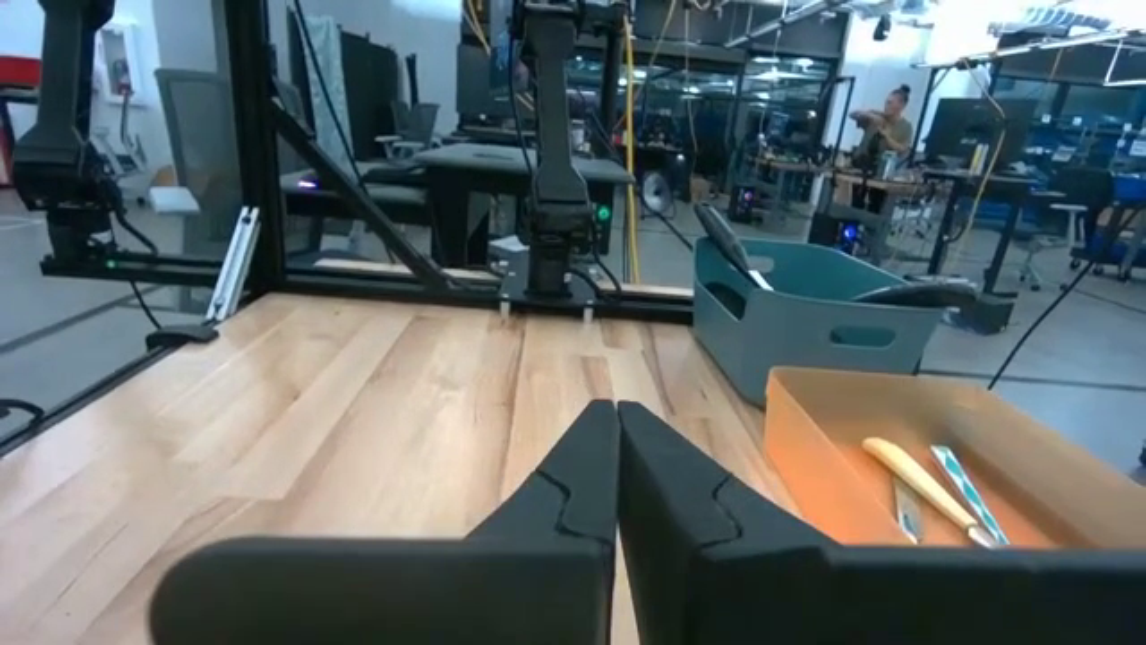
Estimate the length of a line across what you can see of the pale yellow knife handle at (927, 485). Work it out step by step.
True size ~ 9.7 cm
Opposite edges: (869, 437), (974, 524)
Size in pixels = sqrt((974 - 869)**2 + (524 - 437)**2) = 136 px
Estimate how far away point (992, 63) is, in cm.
459.2
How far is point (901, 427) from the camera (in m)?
0.498
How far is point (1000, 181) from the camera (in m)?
4.130
